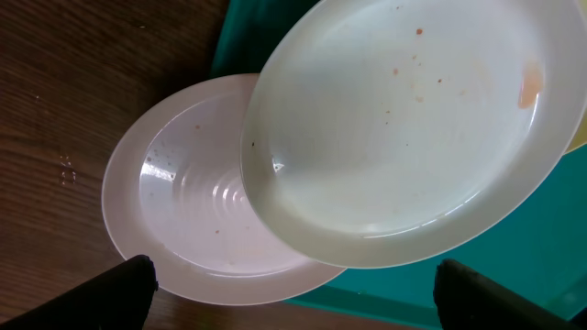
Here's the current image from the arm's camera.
- Distance of pixel (103, 284) from the lens (centimeters)? Reply in plain English.
- About 7.2 cm from the camera.
- Kindly provide the distance between pixel (498, 227) and the tray at (523, 266). In centimeters, please. Reply in plain English.
- My estimate is 7.0 cm.
- So how far away from us is the tray at (523, 266) in this picture (centimeters)? Reply in plain English.
- Its depth is about 28.5 cm.
- Which is at less depth: pixel (498, 227) or the speckled plate at (414, 128)? Reply in plain English.
- The speckled plate at (414, 128), by the look of it.
- Is pixel (559, 176) nearer the camera than pixel (123, 129), or is it the reverse? Reply in plain English.
- Pretty sure it's pixel (123, 129).
- Estimate the distance that separates pixel (271, 196) and the speckled plate at (414, 128). In centimeters, please. Reply in plain English.
- I'd say 9.3 cm.
- Between pixel (502, 244) and pixel (271, 196), which is at greater depth? Reply in plain English.
- It would be pixel (502, 244).
- What is the true 3D distance from pixel (103, 284) to pixel (559, 176) (centimeters)? Reply in plain English.
- Straight line: 30.3 cm.
